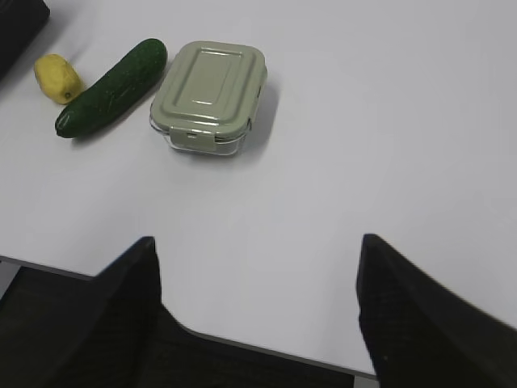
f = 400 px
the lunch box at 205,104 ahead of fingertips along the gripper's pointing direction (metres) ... 0.297
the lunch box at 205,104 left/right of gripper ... left
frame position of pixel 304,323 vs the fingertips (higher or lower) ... lower
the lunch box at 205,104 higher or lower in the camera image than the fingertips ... higher
